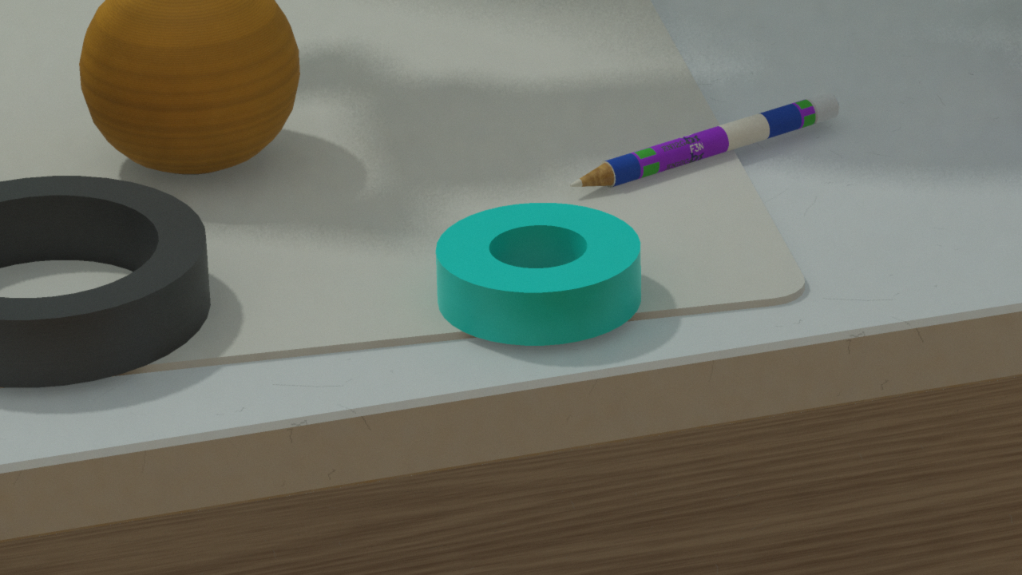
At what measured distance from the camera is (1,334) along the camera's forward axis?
4.237 feet

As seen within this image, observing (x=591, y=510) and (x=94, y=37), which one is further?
(x=591, y=510)

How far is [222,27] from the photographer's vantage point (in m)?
1.401

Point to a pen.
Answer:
(711,141)

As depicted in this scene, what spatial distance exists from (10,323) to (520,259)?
0.571 feet

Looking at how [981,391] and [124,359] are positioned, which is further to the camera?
[981,391]

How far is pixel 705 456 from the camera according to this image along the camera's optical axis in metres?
2.494

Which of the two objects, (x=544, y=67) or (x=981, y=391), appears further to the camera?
(x=981, y=391)

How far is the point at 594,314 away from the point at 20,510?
19.4 centimetres

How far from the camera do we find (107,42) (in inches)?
55.40

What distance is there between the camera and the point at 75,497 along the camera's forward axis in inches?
50.04

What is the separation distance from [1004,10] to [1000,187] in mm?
157

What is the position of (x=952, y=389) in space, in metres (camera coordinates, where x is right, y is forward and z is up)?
(0.275, 2.563, -0.063)

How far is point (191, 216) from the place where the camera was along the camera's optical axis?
1353 mm

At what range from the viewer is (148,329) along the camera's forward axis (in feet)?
4.289

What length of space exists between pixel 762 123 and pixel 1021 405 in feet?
3.695

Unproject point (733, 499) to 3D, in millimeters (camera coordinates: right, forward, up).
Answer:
(132, 2446, -126)

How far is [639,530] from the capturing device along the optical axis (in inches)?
95.12
